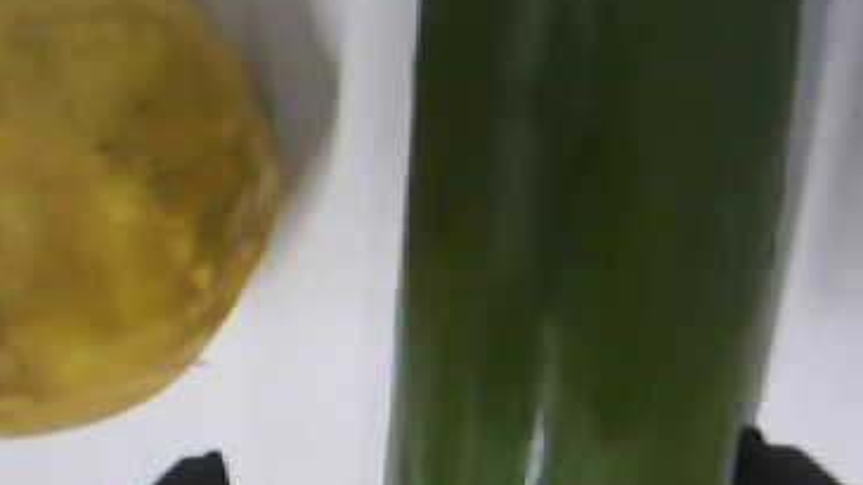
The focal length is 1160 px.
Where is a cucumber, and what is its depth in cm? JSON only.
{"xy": [606, 65], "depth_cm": 12.6}
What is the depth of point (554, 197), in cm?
13.1
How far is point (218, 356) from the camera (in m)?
0.20
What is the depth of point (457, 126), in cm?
13.6
